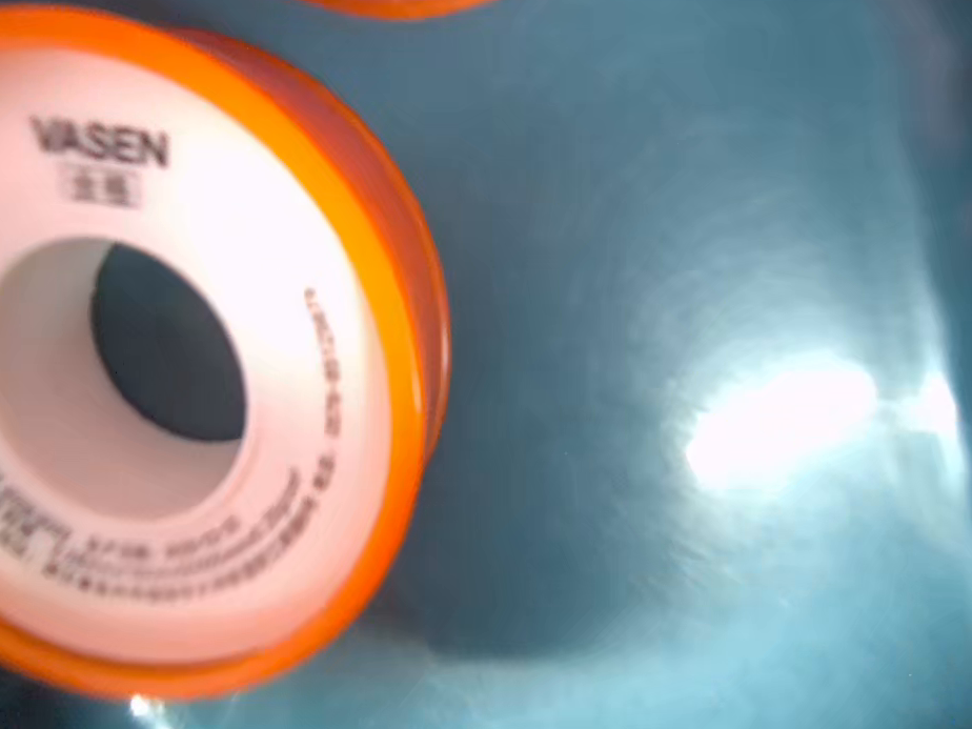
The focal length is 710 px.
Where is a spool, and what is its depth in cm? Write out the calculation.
Location: (130, 561)
Edge pixels: (31, 675), (161, 31)
Span in the image = √((161 − 31)² + (675 − 31)²) = 657 px
Real span ≈ 7.2 cm
Depth = focal length × real span / span in the image = 710 × 7.2 / 657 = 7.8 cm
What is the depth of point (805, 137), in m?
0.085
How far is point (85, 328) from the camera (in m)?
0.097
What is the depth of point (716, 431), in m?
0.096
